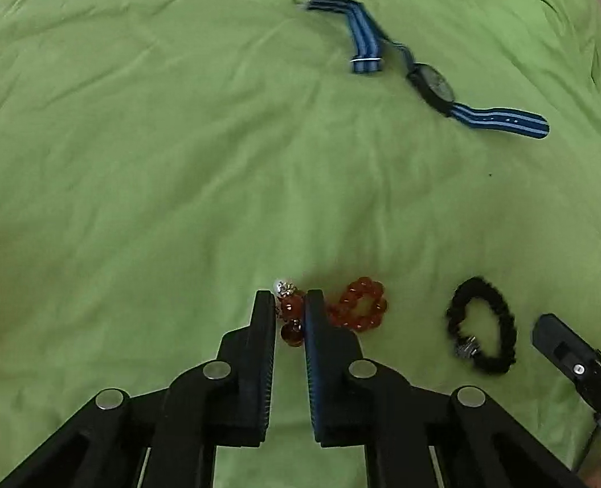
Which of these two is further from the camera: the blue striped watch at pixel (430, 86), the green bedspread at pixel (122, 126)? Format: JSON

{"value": "blue striped watch"}

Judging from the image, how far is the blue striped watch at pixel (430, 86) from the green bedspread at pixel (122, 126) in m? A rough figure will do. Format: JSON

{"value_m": 0.21}

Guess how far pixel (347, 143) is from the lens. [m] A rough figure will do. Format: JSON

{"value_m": 0.18}

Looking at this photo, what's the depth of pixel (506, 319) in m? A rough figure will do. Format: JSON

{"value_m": 0.18}

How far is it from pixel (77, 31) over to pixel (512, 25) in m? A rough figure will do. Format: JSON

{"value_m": 0.44}

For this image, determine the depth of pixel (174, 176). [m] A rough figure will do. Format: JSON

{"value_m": 0.14}

